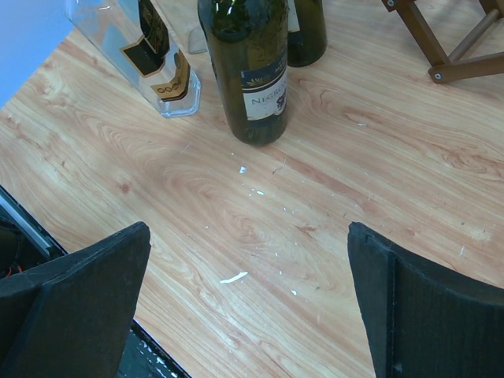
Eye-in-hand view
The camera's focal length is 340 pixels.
- What's the lateral misalignment of the label at pixel (263, 80) relative to the jaws (mm)? Roughly is fine.
- right: 7 mm
- how far is the wine bottle at pixel (307, 33) away from the gripper tips
(Unit: mm) Roughly is fine.
- approximately 352 mm
- How far must I push the gripper forward so the fingertips line up with the label at pixel (263, 80) (mm)? Roughly is fine.
- approximately 210 mm
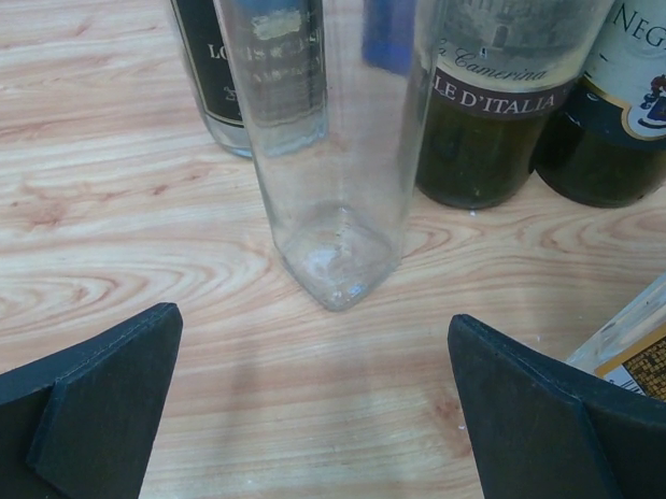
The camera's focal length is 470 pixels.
- What's the lateral misalignment of the label at pixel (212, 90) relative to the jaws (mm)? Roughly is fine.
- left: 58 mm
- How far must I push the gripper forward so the fingertips line up with the label at pixel (212, 90) (mm)? Roughly is fine.
- approximately 146 mm
